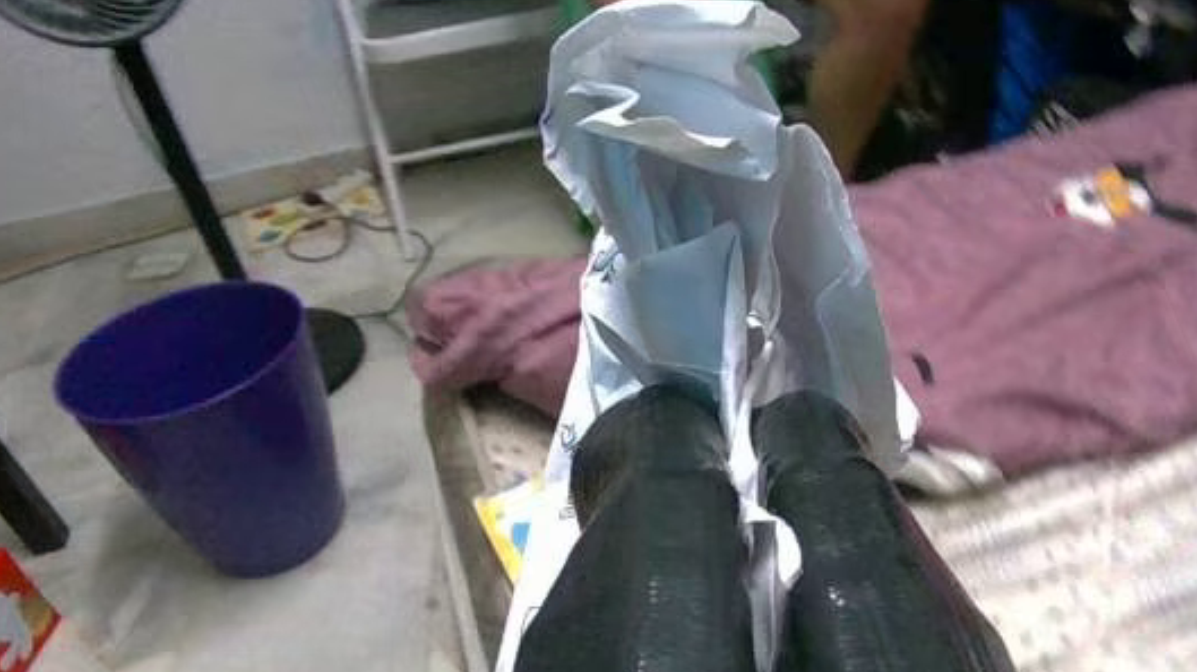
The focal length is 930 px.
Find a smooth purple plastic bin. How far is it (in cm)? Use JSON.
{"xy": [229, 410], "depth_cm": 91.6}
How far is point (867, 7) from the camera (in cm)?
105.9
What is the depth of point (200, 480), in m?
0.960
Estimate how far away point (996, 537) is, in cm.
54.3
